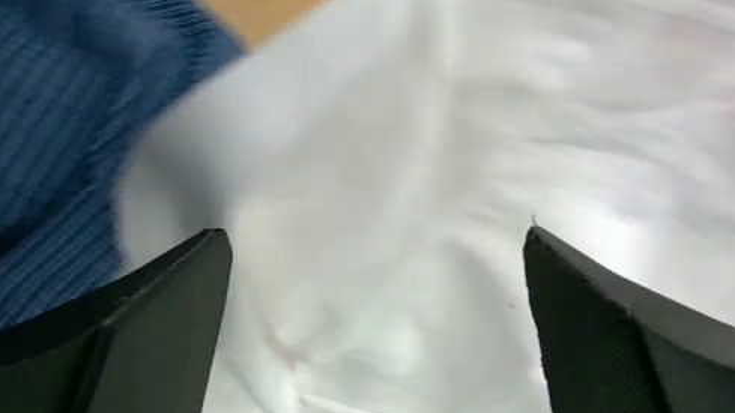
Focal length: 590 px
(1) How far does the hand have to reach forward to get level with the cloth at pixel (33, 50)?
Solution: 16.4 cm.
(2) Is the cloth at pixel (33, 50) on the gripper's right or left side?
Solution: Left.
